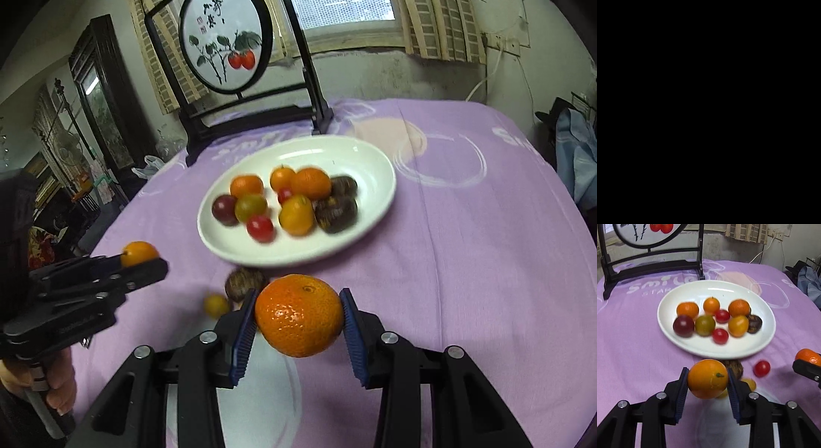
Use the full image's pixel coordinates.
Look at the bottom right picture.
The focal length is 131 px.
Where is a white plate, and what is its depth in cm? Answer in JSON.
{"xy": [769, 324], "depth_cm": 25.8}
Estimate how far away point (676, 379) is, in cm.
19.6
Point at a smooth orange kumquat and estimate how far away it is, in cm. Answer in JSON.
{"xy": [707, 379], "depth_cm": 9.6}
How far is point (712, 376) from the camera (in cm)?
9.6
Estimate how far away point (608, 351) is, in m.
0.210
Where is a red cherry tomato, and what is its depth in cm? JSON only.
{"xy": [761, 367], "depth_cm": 19.5}
